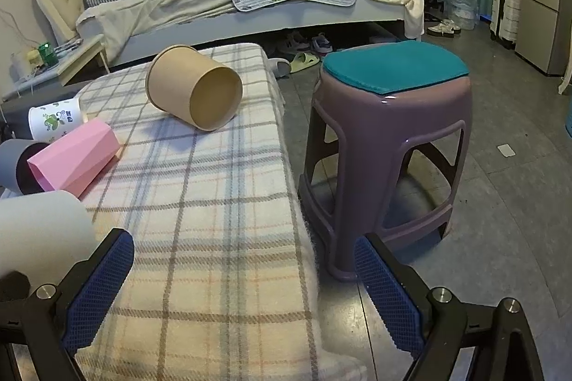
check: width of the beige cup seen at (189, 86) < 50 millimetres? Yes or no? No
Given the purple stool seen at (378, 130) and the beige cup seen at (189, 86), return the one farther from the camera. Probably the purple stool.
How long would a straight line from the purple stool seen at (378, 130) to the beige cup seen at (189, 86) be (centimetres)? That's roughly 31.0 centimetres.
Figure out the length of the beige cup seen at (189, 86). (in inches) I'd put the beige cup seen at (189, 86) at 4.5 inches.
